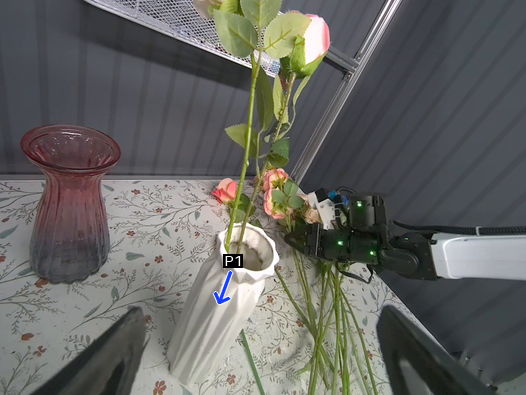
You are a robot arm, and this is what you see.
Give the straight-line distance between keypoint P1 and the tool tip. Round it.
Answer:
0.17 m
